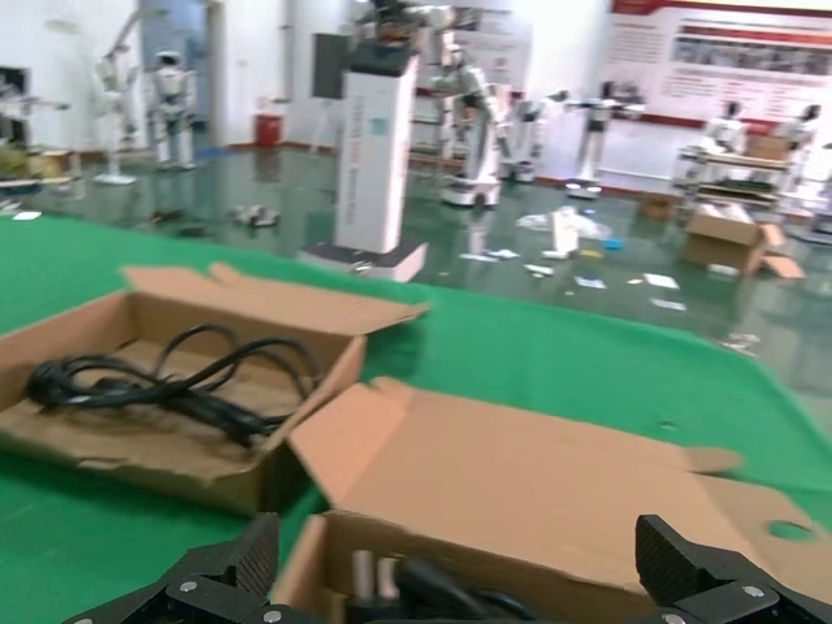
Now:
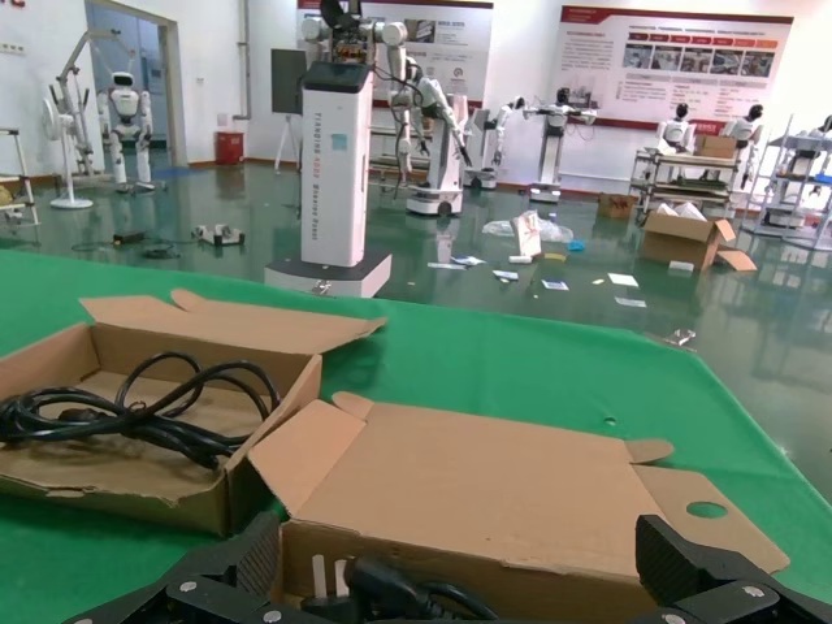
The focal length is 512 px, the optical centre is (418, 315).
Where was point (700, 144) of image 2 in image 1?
[749, 145]
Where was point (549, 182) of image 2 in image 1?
[588, 178]
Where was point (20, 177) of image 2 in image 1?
[67, 151]
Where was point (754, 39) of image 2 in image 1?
[814, 35]
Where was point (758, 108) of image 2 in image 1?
[813, 108]
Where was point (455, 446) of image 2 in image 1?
[503, 441]
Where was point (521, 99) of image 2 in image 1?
[565, 91]
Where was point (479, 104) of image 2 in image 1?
[521, 95]
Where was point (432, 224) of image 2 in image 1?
[466, 215]
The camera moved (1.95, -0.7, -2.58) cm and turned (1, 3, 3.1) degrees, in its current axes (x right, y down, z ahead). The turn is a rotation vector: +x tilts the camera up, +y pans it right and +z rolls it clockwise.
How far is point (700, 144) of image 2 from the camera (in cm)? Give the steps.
Match in image 1: (749, 145)
Lens distortion: small
Corrected for the turn = (749, 145) rotated by (-1, -3, -3.1) degrees = (702, 144)
Disparity in x = 702 − 700 = 2 px, too small to triangulate
Estimated depth ≈ 612.8 cm
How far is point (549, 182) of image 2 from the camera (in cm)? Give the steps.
Match in image 1: (588, 178)
Lens distortion: small
Corrected for the turn = (588, 178) rotated by (-1, -3, -3.1) degrees = (551, 181)
Disparity in x = 551 − 549 = 2 px, too small to triangulate
Estimated depth ≈ 657.8 cm
